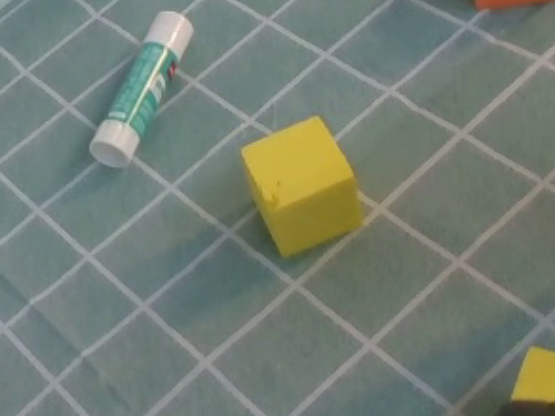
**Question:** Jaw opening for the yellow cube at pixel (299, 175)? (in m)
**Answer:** Approximately 0.037 m.

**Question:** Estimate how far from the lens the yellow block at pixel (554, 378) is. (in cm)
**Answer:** Approximately 36.4 cm.

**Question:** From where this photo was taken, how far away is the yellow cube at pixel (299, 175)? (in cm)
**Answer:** Approximately 44.3 cm.

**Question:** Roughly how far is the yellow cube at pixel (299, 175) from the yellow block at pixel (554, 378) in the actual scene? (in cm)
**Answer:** Approximately 12.3 cm.

